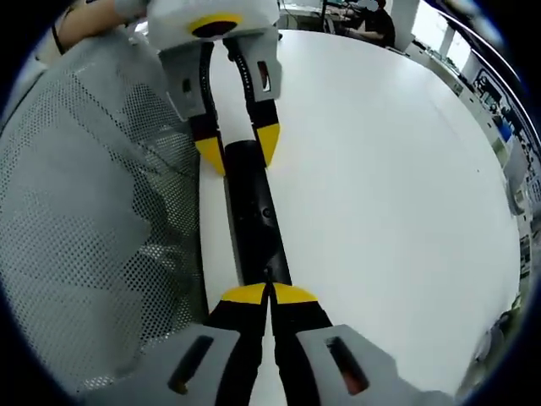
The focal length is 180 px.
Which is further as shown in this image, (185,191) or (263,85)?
(185,191)

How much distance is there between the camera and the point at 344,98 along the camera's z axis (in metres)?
0.239

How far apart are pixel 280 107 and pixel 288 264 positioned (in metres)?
0.203

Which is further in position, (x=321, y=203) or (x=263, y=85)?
(x=321, y=203)

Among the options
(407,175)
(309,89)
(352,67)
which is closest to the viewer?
(407,175)

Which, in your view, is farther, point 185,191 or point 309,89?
point 309,89

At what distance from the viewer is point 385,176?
182 millimetres

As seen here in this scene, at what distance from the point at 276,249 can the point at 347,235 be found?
0.071 metres

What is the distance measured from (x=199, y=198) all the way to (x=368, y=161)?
200mm

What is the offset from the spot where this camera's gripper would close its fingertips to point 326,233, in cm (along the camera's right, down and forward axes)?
(4.3, -2.8, 3.2)

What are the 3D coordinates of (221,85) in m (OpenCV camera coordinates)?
(-0.083, -0.210, 0.257)

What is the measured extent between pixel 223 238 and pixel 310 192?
0.315 ft

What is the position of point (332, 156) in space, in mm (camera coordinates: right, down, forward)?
(74, -55, 193)

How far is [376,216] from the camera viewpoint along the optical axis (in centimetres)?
16.4

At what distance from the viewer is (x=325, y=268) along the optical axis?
14.8 cm

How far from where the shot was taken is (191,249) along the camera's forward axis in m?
0.161

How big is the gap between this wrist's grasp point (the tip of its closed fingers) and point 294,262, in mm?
26

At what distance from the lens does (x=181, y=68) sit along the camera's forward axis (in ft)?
0.300

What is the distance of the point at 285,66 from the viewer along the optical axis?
0.283 meters

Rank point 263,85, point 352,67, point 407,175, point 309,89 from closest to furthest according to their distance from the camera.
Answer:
1. point 263,85
2. point 407,175
3. point 309,89
4. point 352,67

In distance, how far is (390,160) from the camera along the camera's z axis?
191 mm

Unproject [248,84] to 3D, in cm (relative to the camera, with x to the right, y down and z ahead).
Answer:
(-1.6, -9.6, 12.0)

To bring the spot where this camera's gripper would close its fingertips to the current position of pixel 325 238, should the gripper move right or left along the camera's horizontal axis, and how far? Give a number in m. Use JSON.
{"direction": "right", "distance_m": 0.042}

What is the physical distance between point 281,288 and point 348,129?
0.214 metres

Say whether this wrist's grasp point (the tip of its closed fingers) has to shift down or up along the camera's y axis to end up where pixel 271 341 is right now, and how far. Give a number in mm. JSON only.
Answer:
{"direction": "down", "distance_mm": 67}

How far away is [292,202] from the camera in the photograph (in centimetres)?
17.2

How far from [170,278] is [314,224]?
5.70 inches
